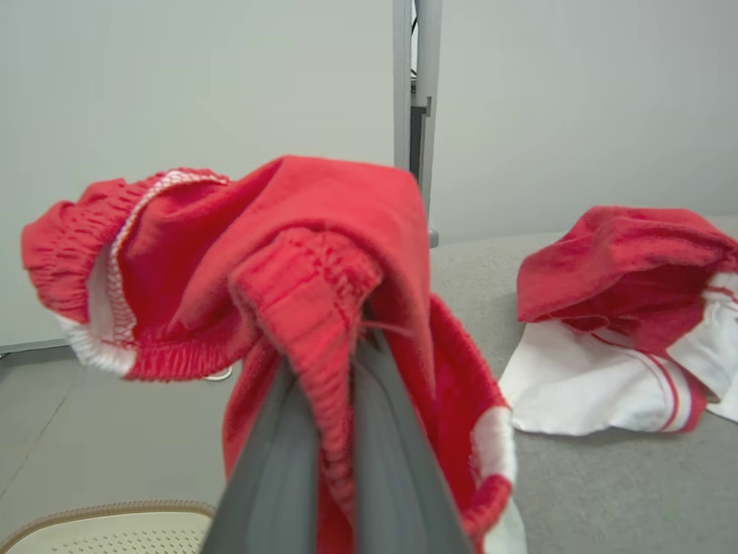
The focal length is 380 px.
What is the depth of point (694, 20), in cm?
60.6
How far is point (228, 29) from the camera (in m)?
0.573
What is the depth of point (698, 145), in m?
0.735
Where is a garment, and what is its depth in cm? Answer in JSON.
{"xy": [648, 298], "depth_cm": 25.2}
